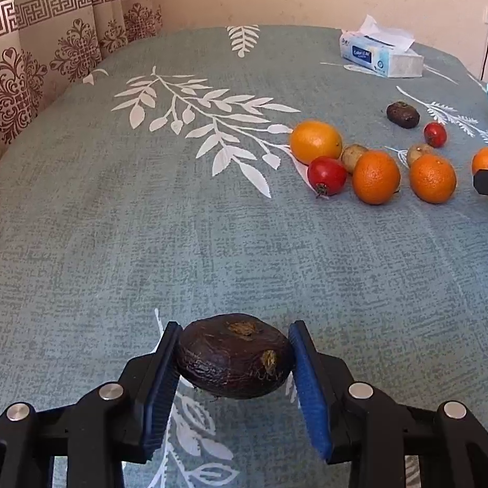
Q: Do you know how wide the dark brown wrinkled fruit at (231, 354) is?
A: 3.9 centimeters
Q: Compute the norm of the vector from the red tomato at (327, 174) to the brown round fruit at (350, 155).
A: 3.7 centimeters
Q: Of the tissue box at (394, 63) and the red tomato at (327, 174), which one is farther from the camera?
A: the tissue box
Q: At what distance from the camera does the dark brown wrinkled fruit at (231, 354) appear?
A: 9.9 centimeters
